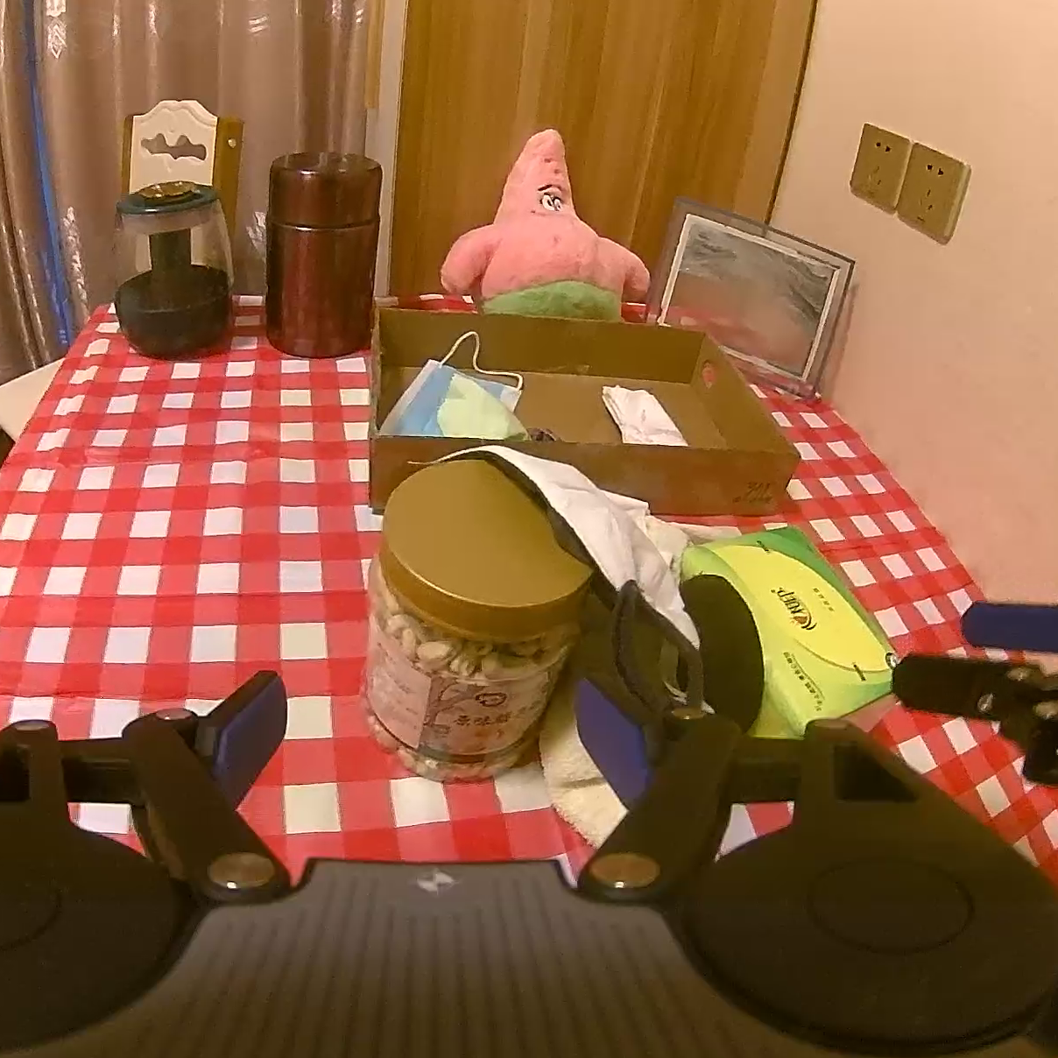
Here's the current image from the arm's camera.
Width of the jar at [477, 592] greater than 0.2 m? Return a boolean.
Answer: false
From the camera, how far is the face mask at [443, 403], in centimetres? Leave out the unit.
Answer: 54.4
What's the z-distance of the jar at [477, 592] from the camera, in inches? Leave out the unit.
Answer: 9.6
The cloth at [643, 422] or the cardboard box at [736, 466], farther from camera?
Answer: cloth
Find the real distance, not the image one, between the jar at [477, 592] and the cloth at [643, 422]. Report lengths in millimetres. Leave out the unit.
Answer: 365
